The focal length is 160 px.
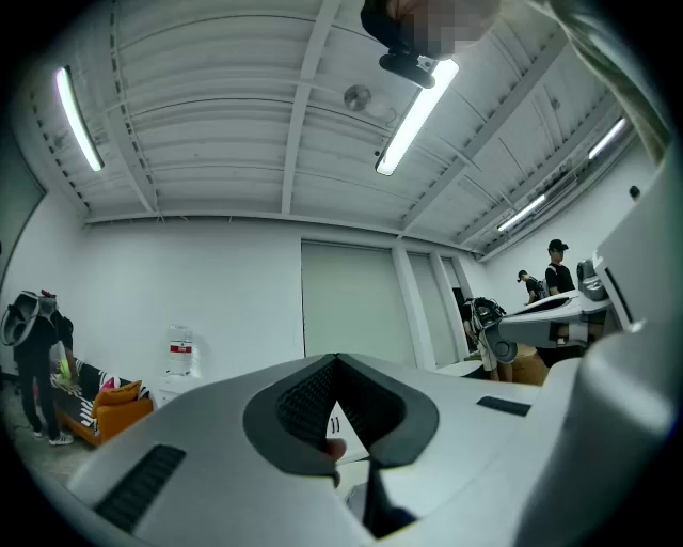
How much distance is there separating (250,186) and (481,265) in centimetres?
582.9

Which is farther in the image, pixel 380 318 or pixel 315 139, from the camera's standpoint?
pixel 380 318

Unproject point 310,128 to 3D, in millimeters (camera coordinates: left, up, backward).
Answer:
(295, 1418, -1228)

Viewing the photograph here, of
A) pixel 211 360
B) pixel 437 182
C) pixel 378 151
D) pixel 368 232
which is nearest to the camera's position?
pixel 211 360

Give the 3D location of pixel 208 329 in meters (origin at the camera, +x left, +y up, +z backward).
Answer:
(1.312, -0.543, -1.295)

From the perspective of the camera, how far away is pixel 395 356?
2.00 metres

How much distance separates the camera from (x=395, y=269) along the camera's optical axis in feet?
8.92

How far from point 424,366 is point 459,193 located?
2.81 m

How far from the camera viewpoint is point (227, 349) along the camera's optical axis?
4.239 ft

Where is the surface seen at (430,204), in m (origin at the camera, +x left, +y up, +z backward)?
(-1.365, 1.071, -2.144)

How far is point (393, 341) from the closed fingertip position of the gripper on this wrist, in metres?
2.29

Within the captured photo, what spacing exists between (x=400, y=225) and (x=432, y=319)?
176.8 centimetres

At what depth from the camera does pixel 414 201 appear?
90.79 inches

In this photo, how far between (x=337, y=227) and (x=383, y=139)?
136.1 cm

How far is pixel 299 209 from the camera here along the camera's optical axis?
2.07 m

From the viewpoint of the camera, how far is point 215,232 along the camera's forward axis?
1726mm

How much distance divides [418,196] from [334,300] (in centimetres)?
203.3

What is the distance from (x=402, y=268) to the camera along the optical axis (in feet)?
8.45

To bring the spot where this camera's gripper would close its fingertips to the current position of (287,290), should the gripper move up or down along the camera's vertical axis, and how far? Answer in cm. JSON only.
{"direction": "down", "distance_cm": 11.7}

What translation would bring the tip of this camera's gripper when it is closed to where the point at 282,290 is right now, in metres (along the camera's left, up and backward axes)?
(0.666, -0.116, -1.646)

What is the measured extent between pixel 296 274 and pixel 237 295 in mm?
706

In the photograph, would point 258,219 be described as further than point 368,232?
No

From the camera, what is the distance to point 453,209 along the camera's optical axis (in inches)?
99.54

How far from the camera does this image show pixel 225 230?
1792mm

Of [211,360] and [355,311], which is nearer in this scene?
[211,360]

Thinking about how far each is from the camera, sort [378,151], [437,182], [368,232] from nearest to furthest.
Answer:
[378,151] → [437,182] → [368,232]

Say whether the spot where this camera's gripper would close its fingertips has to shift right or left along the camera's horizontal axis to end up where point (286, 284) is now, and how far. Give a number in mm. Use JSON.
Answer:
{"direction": "left", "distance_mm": 630}
